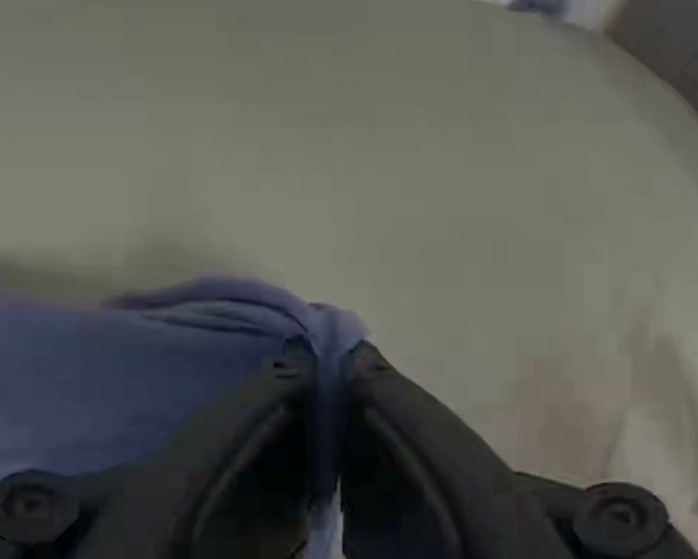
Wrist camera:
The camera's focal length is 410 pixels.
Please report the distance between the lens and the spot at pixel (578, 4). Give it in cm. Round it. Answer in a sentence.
The spot at pixel (578, 4) sits 94 cm from the camera.
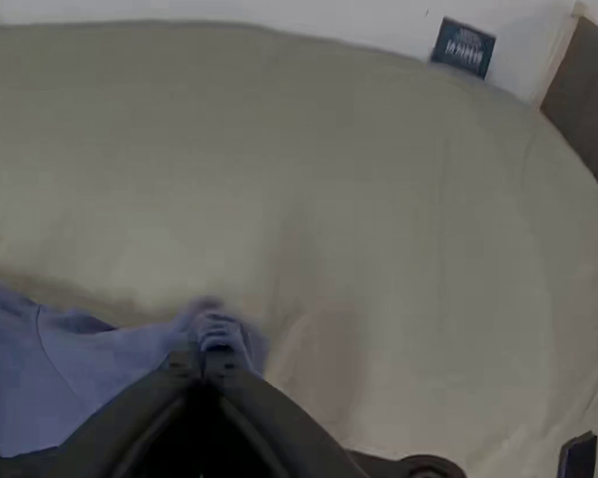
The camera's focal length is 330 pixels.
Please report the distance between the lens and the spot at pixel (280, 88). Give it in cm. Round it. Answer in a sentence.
The spot at pixel (280, 88) sits 53 cm from the camera.
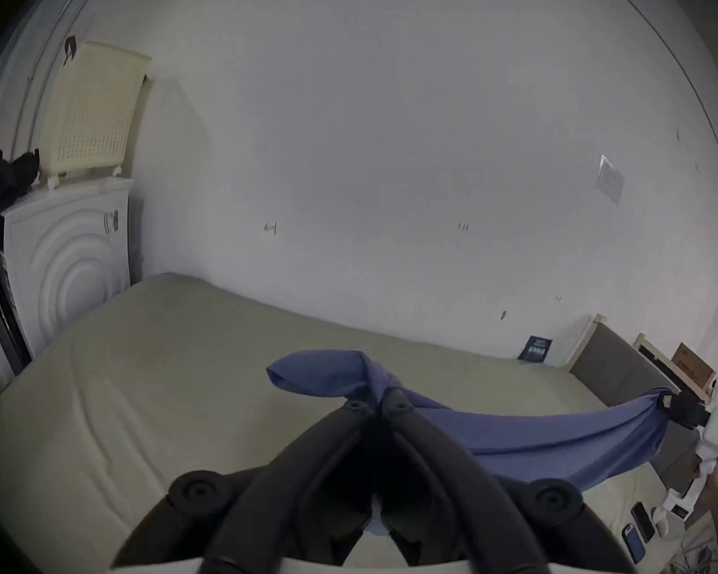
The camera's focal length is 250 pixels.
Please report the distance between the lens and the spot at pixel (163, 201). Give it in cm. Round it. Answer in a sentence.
The spot at pixel (163, 201) sits 79 cm from the camera.
